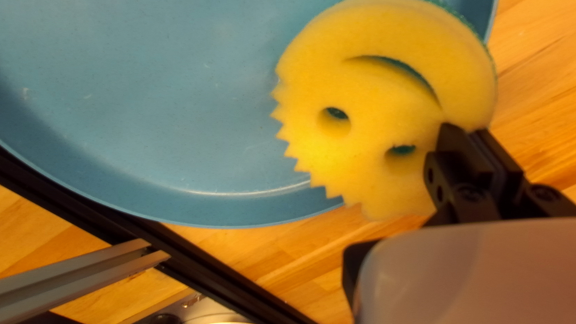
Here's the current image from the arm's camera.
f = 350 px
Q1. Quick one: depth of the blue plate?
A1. 195 mm.

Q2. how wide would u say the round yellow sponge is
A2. 71 mm.

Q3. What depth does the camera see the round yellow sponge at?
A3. 131 mm.

